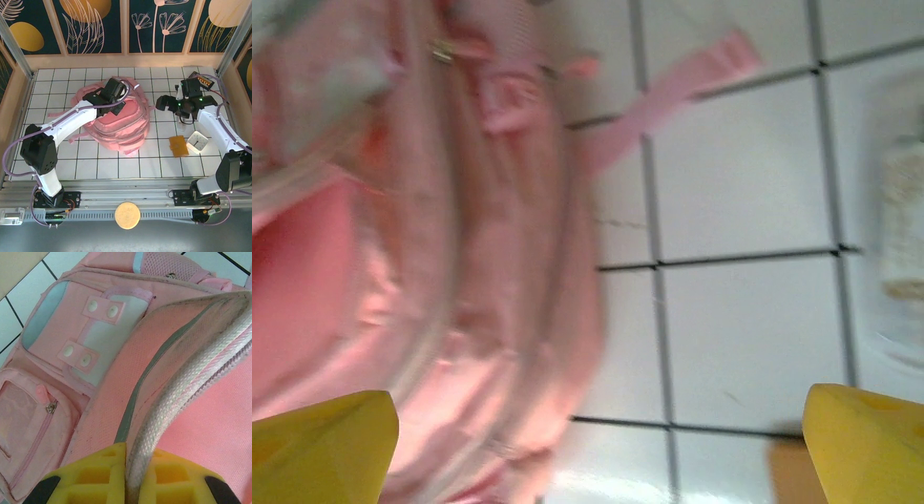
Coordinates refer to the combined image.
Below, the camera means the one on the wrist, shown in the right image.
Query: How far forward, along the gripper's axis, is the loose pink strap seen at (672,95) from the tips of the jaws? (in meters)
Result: 0.208 m
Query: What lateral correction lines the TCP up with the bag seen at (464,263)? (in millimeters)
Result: Left by 66 mm
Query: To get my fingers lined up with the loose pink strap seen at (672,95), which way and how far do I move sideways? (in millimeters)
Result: Right by 50 mm
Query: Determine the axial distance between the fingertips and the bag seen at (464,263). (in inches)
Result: 4.8 in
